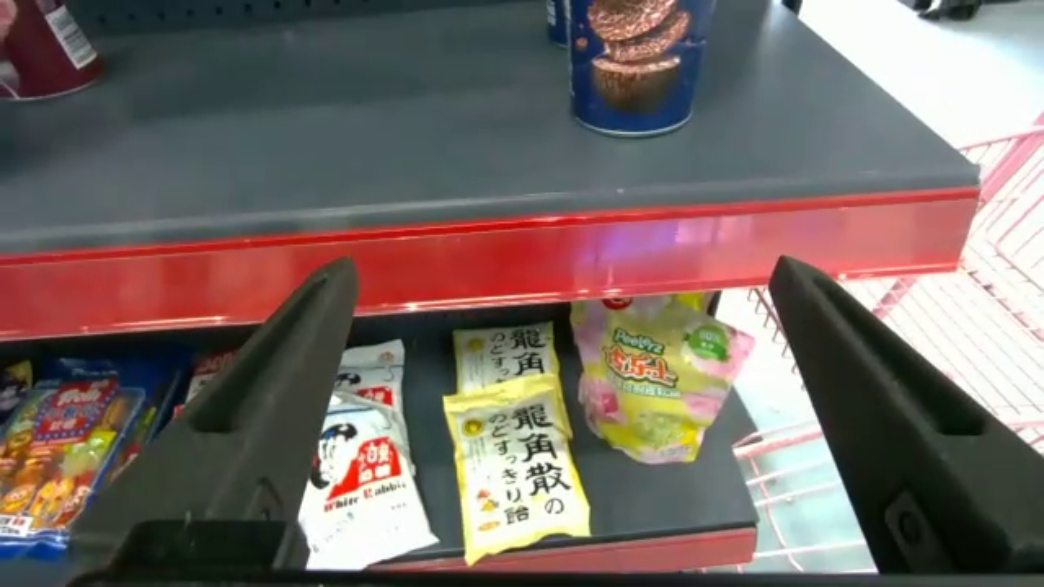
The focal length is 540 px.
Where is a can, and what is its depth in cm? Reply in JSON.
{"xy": [637, 38], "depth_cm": 17.1}
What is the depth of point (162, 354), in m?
0.411
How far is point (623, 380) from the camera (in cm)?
34.2
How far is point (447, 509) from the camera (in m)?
0.349
